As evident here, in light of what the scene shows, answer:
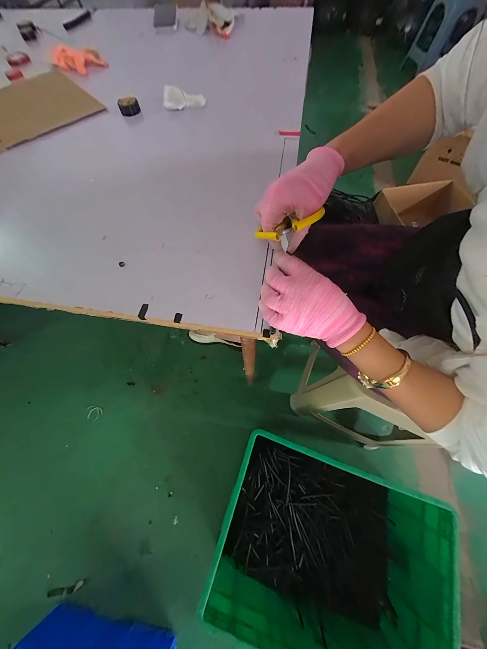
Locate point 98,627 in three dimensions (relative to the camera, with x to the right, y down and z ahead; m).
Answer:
(-0.400, 0.837, 0.606)

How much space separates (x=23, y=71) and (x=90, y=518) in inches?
56.39

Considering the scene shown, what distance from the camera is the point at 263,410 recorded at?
91.8 cm

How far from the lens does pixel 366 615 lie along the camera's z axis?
602mm

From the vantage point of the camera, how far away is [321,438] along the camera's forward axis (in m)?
0.867

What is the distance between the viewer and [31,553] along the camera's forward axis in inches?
28.95

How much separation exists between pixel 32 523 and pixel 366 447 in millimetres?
1231

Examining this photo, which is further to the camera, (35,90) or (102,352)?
(102,352)

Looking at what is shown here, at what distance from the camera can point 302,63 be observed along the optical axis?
1.967 feet

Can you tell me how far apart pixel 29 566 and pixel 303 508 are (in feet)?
3.019

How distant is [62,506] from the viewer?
0.804 meters

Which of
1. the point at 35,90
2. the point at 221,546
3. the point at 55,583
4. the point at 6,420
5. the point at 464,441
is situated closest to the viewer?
the point at 464,441

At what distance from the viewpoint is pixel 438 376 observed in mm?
284

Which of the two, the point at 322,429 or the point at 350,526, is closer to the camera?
the point at 350,526

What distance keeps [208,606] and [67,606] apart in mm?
503

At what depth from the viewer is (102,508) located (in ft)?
2.754

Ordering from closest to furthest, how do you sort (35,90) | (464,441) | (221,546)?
(464,441) → (221,546) → (35,90)

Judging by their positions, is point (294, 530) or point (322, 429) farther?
point (322, 429)

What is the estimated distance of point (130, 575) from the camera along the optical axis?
2.414 feet

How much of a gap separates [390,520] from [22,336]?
162.6 cm

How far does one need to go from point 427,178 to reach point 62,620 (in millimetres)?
2231

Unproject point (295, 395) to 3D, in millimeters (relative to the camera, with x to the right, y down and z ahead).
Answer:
(204, 275, 851)

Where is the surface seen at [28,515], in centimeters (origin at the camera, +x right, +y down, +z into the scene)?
(-77.0, 68.5, 78.4)
